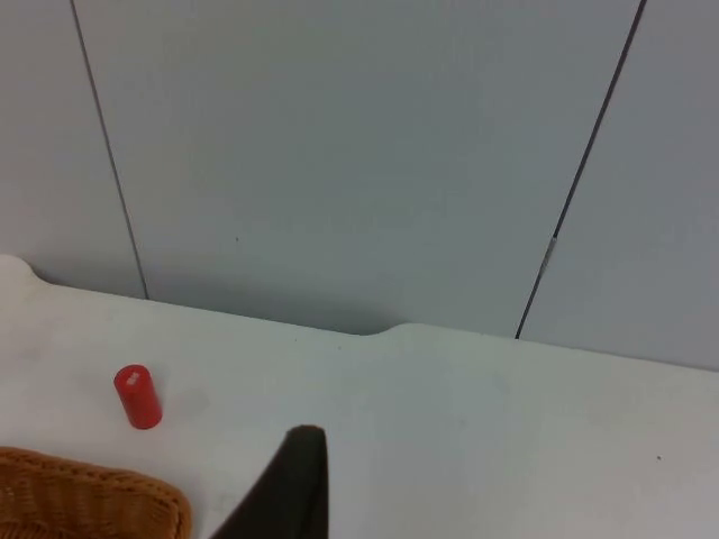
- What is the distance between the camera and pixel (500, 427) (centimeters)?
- 64.5 cm
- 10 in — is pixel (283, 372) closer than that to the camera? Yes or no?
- No
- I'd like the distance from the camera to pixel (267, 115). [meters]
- 0.558 m
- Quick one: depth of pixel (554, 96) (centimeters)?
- 50.4 cm
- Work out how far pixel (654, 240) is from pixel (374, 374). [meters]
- 0.283 m
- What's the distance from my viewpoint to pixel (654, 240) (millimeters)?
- 593 mm
